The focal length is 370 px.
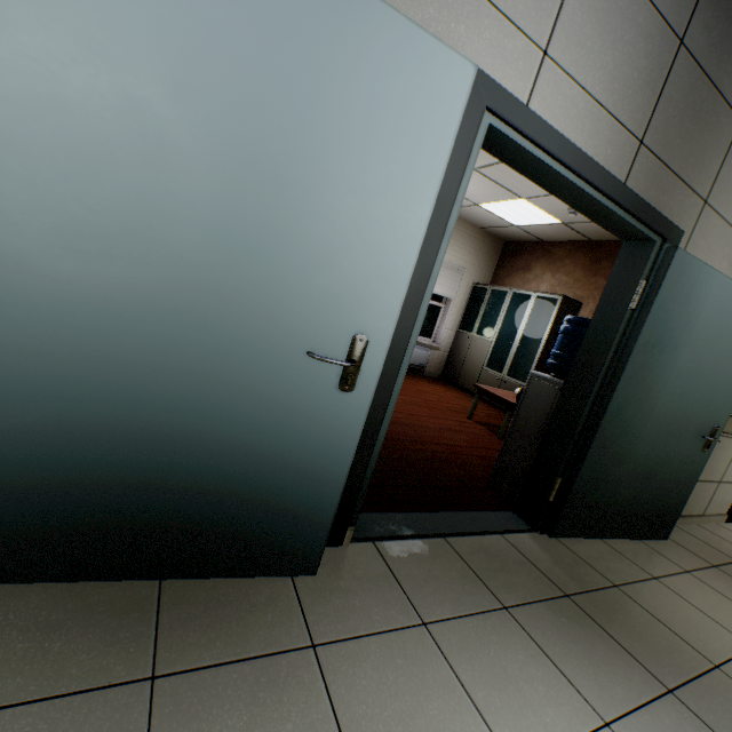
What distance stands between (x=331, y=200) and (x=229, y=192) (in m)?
0.31

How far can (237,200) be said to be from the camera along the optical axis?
109 centimetres

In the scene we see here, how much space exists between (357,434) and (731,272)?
10.4 ft

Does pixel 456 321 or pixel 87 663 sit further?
pixel 456 321

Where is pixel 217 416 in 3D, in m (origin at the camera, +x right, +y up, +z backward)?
(-0.50, -0.17, -1.24)

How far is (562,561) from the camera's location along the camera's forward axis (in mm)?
2346

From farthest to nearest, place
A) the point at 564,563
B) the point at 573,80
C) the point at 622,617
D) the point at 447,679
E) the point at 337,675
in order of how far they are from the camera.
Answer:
the point at 564,563 > the point at 622,617 > the point at 573,80 > the point at 447,679 > the point at 337,675

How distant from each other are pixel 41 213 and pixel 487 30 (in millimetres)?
1674

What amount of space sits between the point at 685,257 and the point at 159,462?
3000 mm

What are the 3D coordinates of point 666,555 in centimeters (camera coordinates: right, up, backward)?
(237, -150, -289)

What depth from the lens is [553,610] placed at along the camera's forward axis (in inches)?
73.3

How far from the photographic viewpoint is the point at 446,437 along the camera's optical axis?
416 cm

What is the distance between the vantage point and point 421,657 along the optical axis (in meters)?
1.38

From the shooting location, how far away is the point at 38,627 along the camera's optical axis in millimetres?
1095

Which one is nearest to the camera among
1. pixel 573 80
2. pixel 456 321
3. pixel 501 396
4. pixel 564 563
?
pixel 573 80

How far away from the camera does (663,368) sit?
97.0 inches

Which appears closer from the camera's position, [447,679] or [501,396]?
[447,679]

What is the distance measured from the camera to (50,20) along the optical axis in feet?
2.82

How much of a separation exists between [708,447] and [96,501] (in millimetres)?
3973

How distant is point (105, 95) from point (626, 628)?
3025mm

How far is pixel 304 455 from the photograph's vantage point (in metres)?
1.40

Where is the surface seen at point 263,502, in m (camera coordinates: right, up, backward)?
(-0.39, -0.52, -1.39)

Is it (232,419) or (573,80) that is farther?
(573,80)
